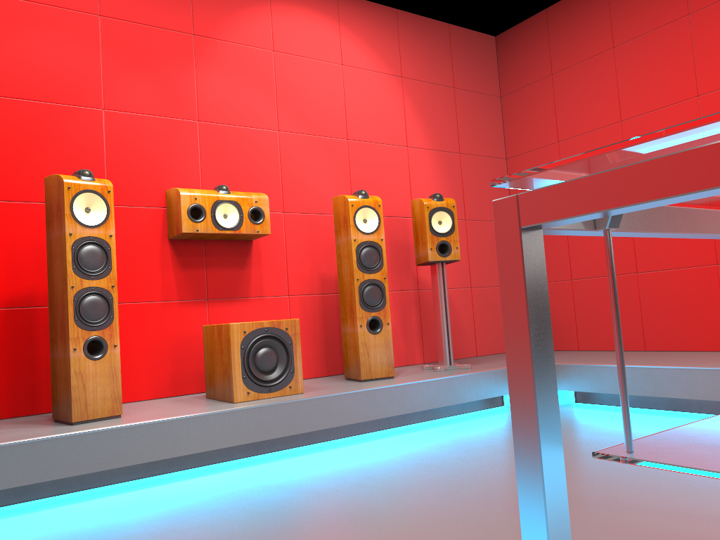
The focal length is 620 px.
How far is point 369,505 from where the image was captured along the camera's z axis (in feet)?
6.47

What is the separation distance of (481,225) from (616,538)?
329 cm

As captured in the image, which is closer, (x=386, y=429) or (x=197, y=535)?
(x=197, y=535)

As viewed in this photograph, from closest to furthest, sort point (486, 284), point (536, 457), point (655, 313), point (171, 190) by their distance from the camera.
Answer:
1. point (536, 457)
2. point (171, 190)
3. point (655, 313)
4. point (486, 284)

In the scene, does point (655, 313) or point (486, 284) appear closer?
point (655, 313)

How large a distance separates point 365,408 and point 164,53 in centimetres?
219

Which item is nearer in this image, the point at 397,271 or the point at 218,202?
the point at 218,202

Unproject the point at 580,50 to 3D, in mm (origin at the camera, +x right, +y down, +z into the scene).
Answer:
(1532, -1527, 4334)

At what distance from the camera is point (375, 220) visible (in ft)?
11.3

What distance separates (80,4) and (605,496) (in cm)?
326

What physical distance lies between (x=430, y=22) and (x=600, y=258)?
2098mm

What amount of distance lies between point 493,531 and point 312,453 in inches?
50.2

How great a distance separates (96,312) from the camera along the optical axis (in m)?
2.56

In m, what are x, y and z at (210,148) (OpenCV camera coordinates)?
(-0.84, -0.69, 3.51)

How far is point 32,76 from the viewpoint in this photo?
9.94ft

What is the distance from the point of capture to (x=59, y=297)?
2563 mm

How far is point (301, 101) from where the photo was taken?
3888 mm

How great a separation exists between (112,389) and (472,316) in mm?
2674

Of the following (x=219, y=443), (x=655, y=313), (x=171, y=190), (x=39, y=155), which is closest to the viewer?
(x=219, y=443)

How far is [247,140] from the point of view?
365cm

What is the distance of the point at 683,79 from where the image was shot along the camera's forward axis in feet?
12.3

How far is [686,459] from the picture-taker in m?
0.44

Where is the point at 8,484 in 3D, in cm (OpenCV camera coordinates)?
(-120, 73, 213)
